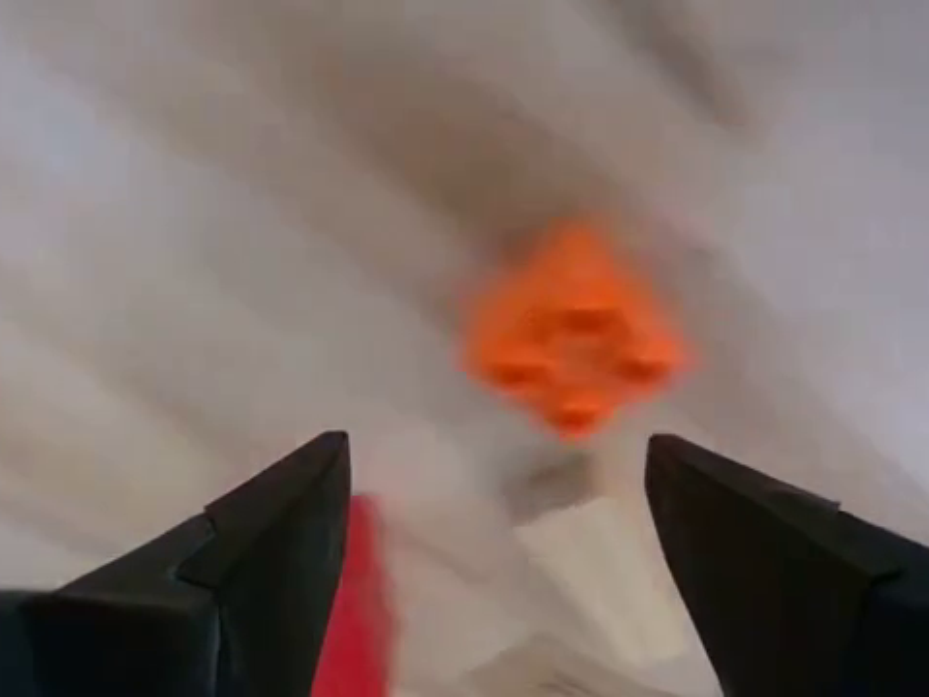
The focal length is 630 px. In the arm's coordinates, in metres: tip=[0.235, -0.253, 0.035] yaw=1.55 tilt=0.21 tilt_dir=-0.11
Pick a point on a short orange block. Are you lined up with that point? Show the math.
Short orange block: pixel (575, 347)
Where the gripper would land: (502, 383)
Gap right in the picture ≈ 0.014 m
Gap up in the picture ≈ 0.009 m
Picture right, in the arm's axes = (cos(yaw), sin(yaw)) = (cos(1.55), sin(1.55)) = (0.021, 1.000)
Picture up, in the arm's axes = (-sin(yaw), cos(yaw)) = (-1.000, 0.021)
Move = gap right × picture right + gap up × picture up = 0.014 × (0.021, 1.000) + 0.009 × (-1.000, 0.021) = (-0.009, 0.014) m
Goal = tip + move = (0.235, -0.253) + (-0.009, 0.014) = (0.226, -0.239) m
Distance to move = √((-0.009)² + 0.014²) = 0.017 m
Lined up (within 0.02 m)? 0.017 < 0.02, so yes
